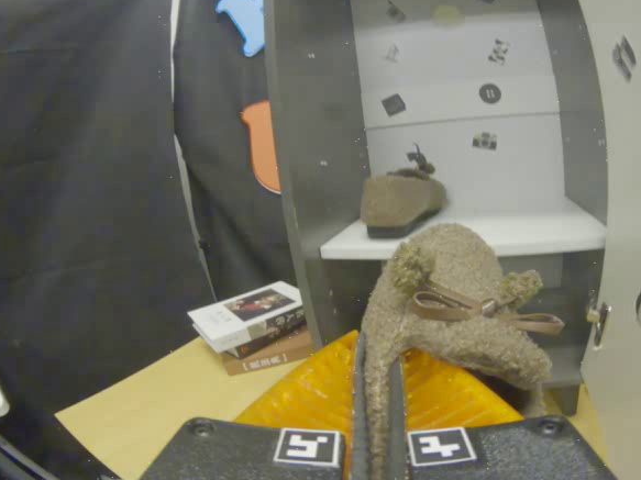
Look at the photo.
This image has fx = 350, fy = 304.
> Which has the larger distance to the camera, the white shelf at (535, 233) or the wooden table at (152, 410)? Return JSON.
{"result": "wooden table"}
